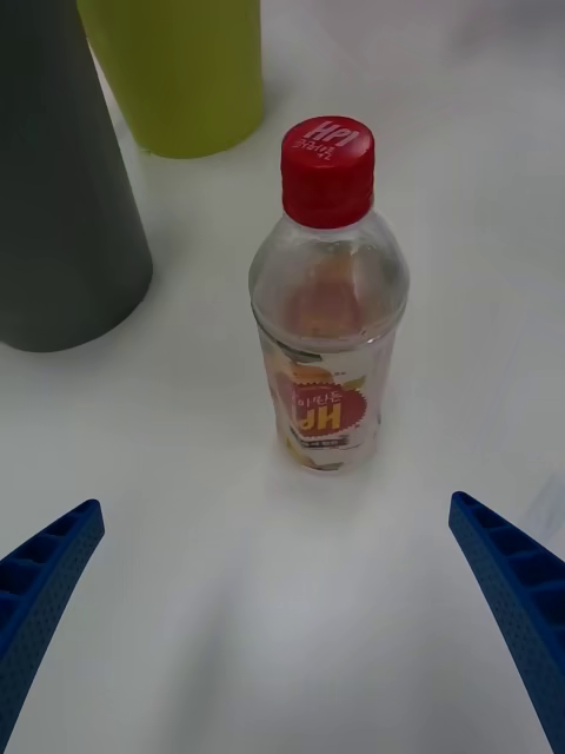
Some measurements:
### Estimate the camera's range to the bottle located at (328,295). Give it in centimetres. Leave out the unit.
17.3

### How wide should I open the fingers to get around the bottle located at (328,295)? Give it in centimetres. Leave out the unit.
6.6

